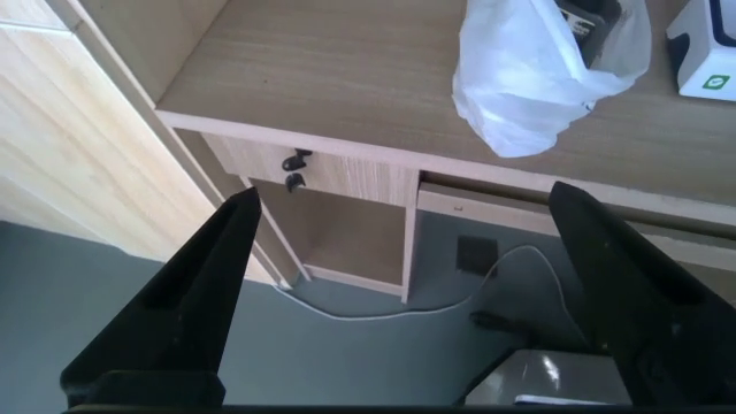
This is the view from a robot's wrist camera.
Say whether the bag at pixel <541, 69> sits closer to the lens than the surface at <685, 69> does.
yep

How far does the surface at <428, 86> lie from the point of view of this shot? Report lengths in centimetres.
44.6 cm

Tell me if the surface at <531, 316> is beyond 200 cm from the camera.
nope

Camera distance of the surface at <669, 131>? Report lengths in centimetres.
40.4 cm

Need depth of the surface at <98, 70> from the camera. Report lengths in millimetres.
382 mm

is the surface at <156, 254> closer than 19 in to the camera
nope

